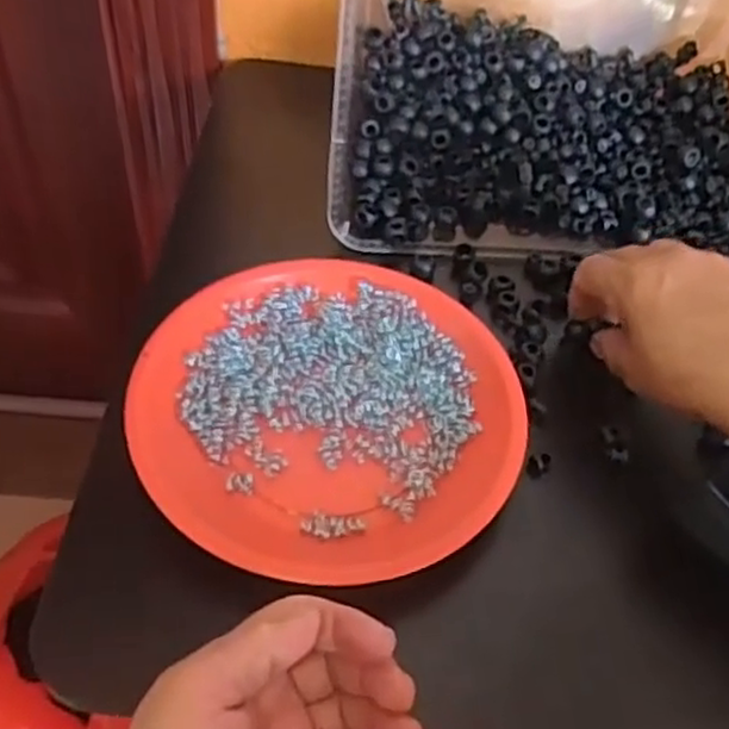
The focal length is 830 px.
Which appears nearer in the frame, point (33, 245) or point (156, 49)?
point (156, 49)

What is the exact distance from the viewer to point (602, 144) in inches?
22.06

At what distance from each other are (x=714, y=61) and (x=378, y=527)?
419 millimetres

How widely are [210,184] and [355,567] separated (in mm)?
429

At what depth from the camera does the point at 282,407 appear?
43.4cm

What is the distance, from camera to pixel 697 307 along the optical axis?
38.7cm

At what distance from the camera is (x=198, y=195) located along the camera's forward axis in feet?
2.32

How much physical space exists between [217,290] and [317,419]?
9.6 cm

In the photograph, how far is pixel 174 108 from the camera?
689 mm

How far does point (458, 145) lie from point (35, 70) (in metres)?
0.56

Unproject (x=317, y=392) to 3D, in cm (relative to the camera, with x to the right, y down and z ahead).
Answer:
(-2.5, 1.5, 44.2)

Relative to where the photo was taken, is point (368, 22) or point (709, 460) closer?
point (709, 460)

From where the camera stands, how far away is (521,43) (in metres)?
0.56

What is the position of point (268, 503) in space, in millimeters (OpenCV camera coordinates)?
(-47, 68, 405)

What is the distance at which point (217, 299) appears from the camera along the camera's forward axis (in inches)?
18.13

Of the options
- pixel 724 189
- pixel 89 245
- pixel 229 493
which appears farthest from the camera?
pixel 89 245

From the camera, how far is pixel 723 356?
0.38 m

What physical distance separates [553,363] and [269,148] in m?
0.33

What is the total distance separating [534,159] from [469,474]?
250mm

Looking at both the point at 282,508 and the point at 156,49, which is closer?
the point at 282,508

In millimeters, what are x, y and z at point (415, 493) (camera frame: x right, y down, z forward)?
(25, 64, 411)

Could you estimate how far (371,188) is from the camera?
53.9 centimetres

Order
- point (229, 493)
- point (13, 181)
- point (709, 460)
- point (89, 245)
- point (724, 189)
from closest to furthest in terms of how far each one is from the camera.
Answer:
1. point (229, 493)
2. point (709, 460)
3. point (724, 189)
4. point (13, 181)
5. point (89, 245)
